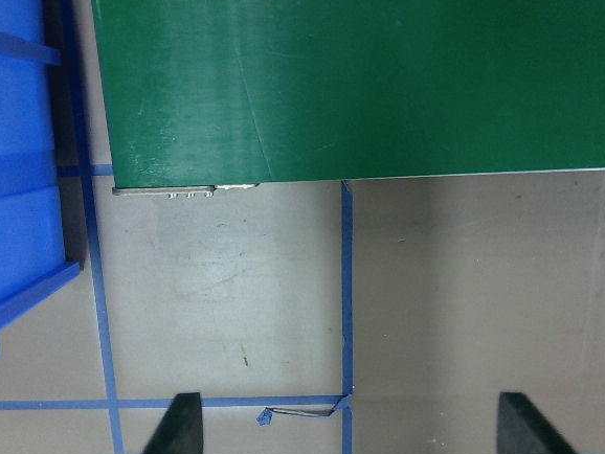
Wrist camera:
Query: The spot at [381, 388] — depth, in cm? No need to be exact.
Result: 49 centimeters
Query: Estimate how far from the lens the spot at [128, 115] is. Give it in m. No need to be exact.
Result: 0.37 meters
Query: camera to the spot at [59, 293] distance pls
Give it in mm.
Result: 479 millimeters
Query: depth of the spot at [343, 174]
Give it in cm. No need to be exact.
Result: 37 centimeters
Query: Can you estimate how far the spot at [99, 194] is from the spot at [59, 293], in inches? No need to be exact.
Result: 4 inches
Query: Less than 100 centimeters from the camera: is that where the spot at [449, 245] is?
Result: yes
